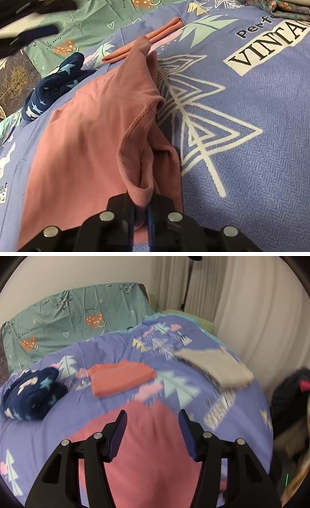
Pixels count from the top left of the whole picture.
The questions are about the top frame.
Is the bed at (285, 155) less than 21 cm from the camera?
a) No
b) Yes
b)
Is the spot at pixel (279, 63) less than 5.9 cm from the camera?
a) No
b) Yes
a)
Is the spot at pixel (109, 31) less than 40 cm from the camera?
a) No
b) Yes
a)
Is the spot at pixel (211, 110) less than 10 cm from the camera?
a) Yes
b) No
b)
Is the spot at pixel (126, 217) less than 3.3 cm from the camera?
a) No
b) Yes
a)
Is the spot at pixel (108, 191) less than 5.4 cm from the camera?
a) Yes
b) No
b)
